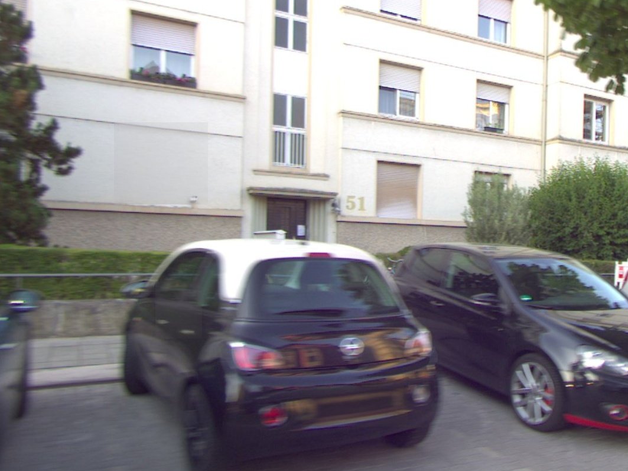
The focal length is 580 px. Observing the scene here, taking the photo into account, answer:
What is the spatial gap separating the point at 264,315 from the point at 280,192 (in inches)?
554

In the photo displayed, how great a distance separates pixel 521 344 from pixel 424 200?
14.1 meters

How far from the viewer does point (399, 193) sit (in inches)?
729

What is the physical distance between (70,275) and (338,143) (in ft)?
33.8

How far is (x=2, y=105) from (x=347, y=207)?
380 inches

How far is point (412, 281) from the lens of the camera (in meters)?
4.05

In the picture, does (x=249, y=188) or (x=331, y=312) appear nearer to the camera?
(x=331, y=312)

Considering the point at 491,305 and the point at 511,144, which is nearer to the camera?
the point at 491,305

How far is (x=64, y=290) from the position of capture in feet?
28.3

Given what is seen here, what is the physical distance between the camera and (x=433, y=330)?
3951mm

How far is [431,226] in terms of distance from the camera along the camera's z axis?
61.3ft

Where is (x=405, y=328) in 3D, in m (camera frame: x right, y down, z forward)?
(0.62, 0.60, 3.87)

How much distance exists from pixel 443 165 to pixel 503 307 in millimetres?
14231

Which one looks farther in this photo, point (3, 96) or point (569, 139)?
point (569, 139)

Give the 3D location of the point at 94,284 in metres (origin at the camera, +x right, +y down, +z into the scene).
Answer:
(-3.04, 0.67, 8.74)

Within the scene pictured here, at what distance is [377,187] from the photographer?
716 inches

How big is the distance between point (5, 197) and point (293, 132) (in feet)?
28.7

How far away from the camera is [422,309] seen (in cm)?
406

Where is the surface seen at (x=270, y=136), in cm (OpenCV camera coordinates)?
(-120, -272, 1716)

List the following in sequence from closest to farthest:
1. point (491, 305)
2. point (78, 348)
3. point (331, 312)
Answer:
1. point (331, 312)
2. point (491, 305)
3. point (78, 348)

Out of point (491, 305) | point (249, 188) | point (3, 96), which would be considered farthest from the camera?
point (249, 188)

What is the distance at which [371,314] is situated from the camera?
3960 millimetres

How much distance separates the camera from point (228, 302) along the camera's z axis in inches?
145
